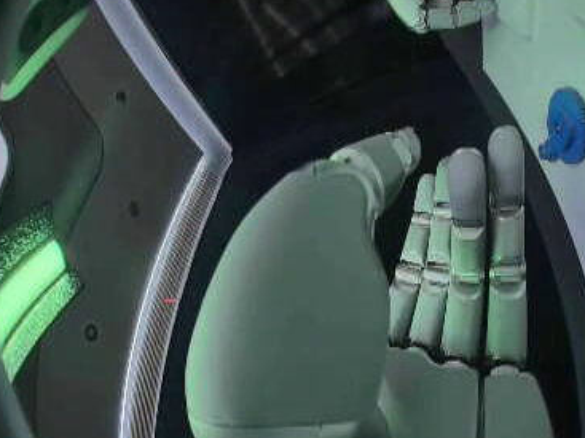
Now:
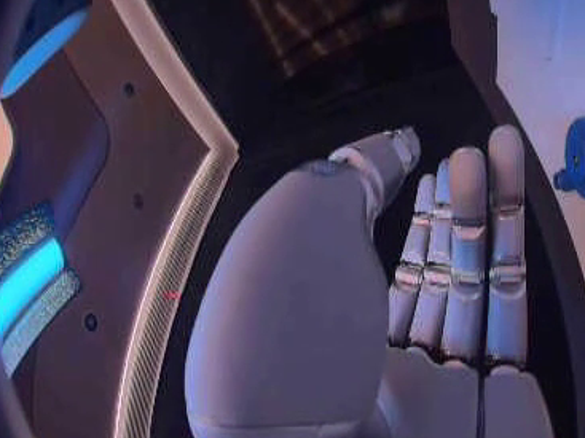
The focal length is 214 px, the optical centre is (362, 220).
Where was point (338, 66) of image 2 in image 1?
[329, 63]
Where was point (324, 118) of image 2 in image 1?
[316, 116]
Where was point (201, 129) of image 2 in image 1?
[193, 132]
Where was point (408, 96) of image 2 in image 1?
[399, 89]
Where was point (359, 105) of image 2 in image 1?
[350, 101]
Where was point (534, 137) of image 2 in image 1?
[519, 116]
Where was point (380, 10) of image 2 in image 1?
[367, 6]
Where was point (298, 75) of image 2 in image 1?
[289, 75]
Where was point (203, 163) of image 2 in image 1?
[197, 166]
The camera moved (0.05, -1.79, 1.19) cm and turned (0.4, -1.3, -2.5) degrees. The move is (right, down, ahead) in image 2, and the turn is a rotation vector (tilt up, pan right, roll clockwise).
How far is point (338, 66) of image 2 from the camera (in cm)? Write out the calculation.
Same point in image 1: (329, 63)
Lens distortion: too large to triangulate
Estimated depth: about 112.9 cm
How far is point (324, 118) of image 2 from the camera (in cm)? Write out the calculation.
Same point in image 1: (316, 116)
Lens distortion: too large to triangulate
Estimated depth: about 121.3 cm
